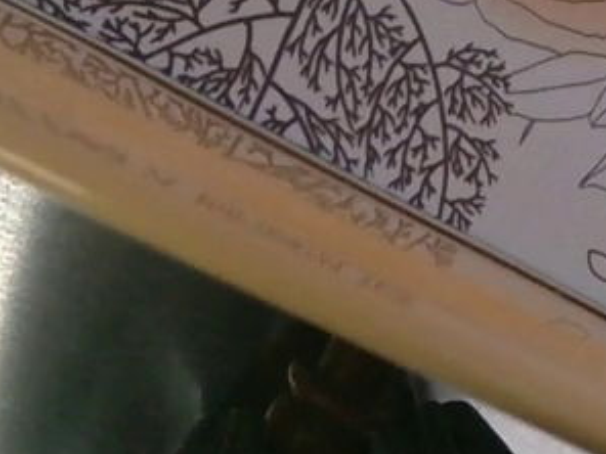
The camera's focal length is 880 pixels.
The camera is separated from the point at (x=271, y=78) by 9.6 cm.
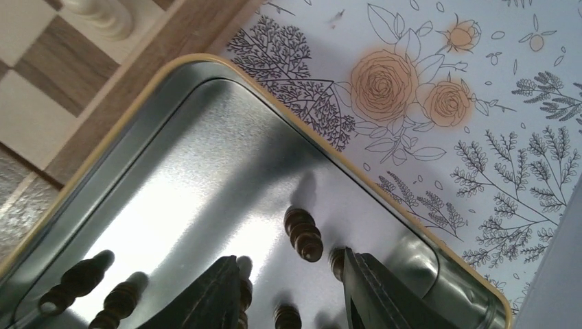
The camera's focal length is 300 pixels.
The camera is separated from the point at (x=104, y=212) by 15.3 cm.
